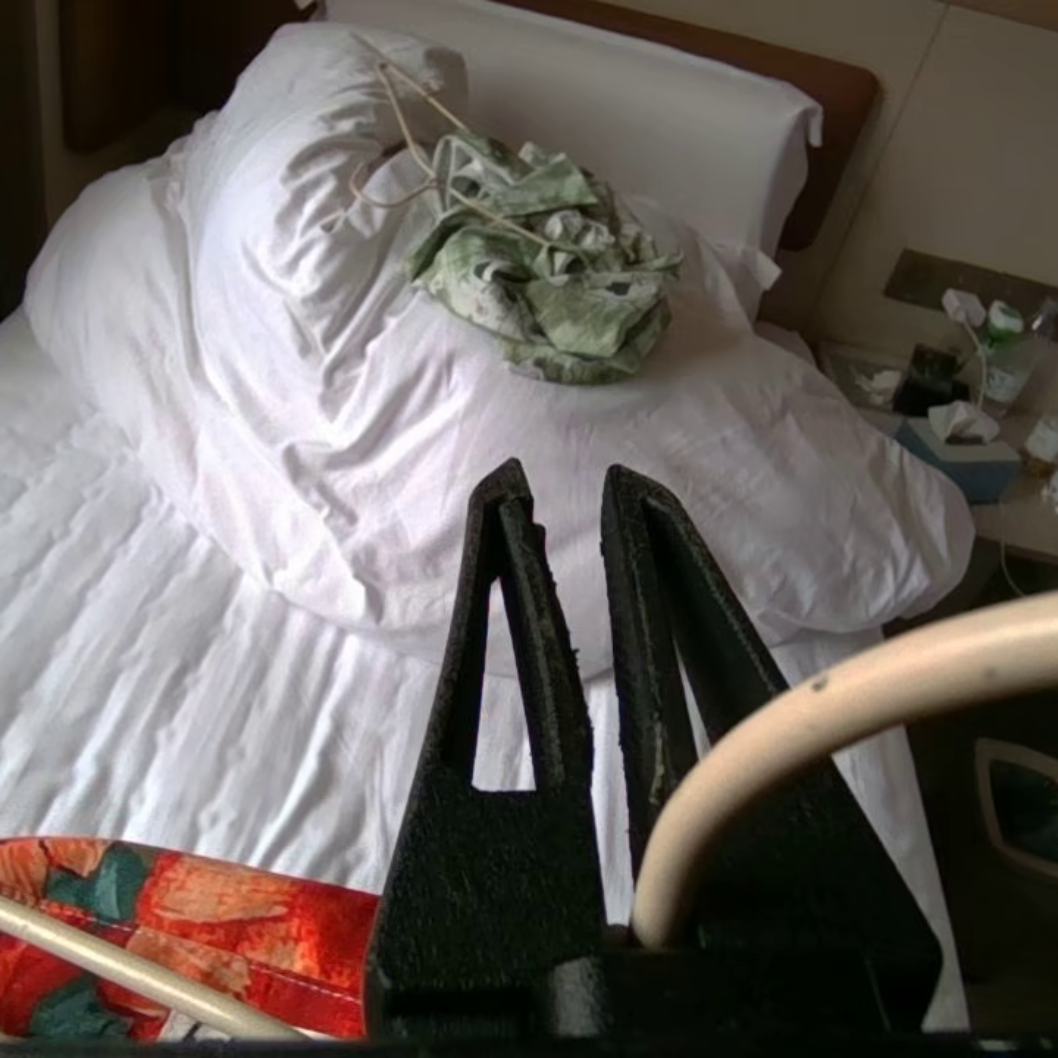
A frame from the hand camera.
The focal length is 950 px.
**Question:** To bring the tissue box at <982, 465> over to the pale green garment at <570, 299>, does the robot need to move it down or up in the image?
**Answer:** up

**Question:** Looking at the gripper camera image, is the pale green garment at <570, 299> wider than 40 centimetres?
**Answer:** nope

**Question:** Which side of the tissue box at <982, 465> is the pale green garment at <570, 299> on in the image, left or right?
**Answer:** left

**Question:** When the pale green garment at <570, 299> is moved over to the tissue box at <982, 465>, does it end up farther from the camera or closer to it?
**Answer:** farther

